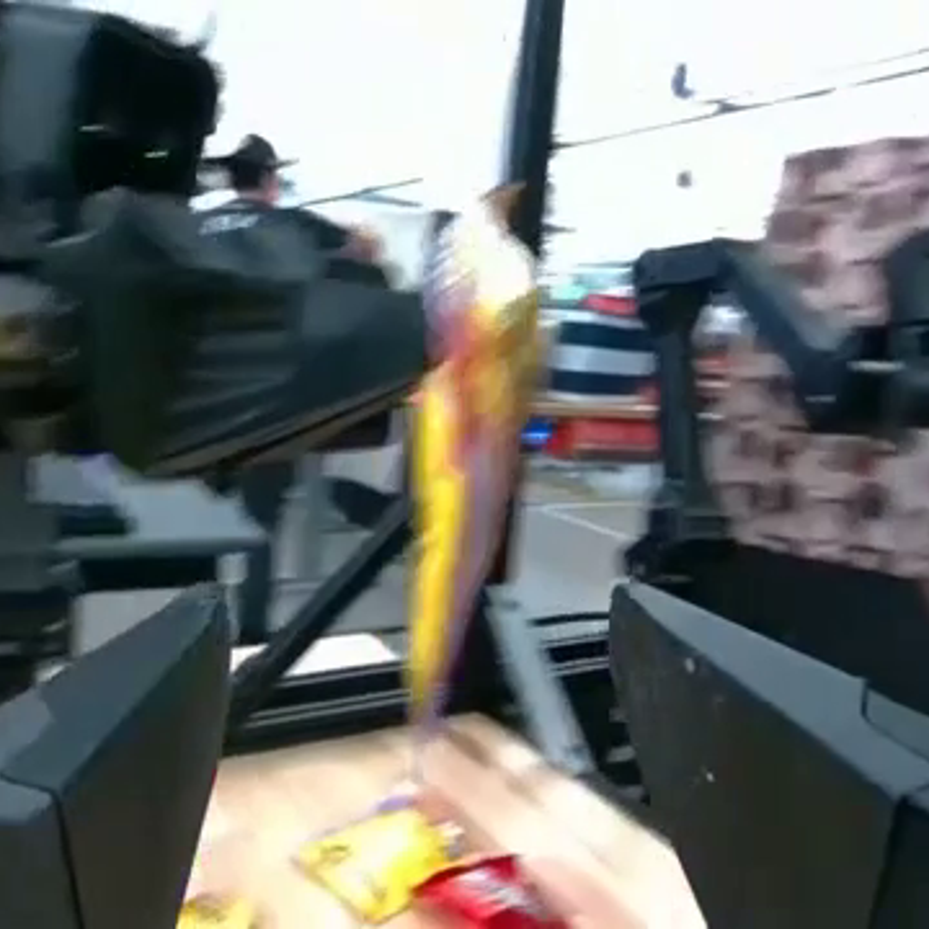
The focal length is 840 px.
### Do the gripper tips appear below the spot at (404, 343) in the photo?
yes

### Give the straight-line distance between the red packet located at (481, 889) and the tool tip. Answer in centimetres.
38.9 cm

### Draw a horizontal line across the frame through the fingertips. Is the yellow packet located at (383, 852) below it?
yes

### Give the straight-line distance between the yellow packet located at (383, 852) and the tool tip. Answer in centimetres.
40.5 cm

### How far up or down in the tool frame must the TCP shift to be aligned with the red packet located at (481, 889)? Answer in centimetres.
down by 30.0 cm

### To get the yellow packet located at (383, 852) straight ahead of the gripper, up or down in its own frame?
down

